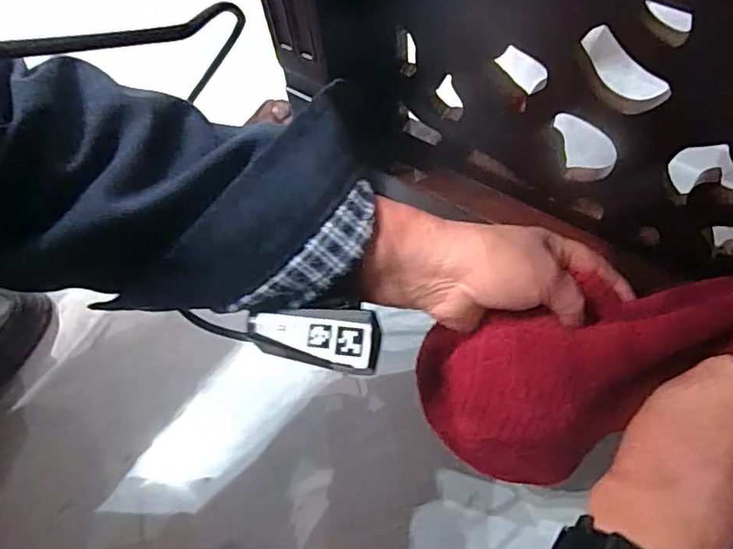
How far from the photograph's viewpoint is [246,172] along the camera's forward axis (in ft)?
0.881

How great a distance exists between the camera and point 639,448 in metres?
0.280

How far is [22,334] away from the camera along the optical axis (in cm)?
62.9

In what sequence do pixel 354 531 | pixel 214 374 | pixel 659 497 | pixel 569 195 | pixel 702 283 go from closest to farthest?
pixel 659 497
pixel 702 283
pixel 569 195
pixel 354 531
pixel 214 374

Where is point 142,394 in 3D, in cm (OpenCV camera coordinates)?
(-22.3, 11.9, 60.2)

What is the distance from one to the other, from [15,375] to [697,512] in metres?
0.624

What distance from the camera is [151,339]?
24.67 inches

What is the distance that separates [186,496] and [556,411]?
1.259 ft

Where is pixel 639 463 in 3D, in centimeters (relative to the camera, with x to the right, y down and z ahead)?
(13.4, 9.2, 27.3)

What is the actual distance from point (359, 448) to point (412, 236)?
329 millimetres

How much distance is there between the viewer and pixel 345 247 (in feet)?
0.929

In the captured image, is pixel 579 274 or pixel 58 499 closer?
pixel 579 274

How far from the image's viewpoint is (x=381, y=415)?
0.567 meters

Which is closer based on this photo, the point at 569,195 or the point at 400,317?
the point at 569,195

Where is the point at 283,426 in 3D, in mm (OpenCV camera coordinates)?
(-80, 148, 578)

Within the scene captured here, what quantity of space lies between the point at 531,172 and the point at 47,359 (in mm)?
533

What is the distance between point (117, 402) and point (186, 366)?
74 mm

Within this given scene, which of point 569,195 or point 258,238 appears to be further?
point 569,195

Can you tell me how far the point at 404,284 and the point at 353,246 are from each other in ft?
0.130

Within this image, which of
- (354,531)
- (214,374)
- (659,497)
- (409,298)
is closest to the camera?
(659,497)

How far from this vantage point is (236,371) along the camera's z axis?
597 millimetres

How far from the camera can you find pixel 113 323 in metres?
0.641

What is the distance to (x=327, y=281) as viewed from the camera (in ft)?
0.947
